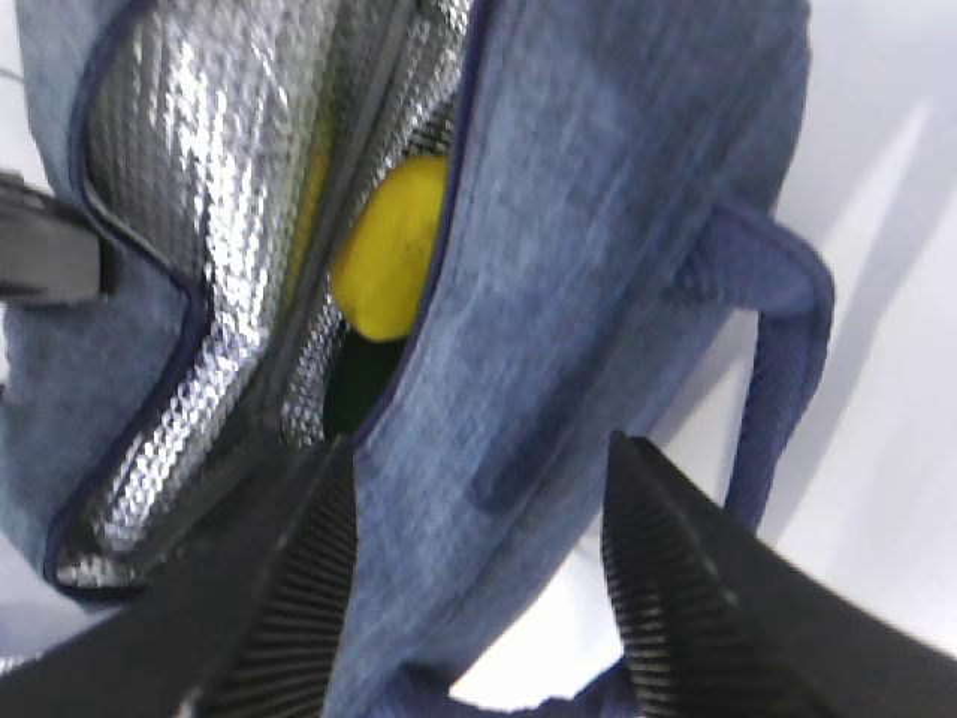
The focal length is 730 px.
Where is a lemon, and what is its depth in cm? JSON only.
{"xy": [380, 269], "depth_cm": 25.5}
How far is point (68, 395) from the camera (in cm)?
22.4
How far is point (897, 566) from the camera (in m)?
0.202
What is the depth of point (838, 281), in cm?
22.6
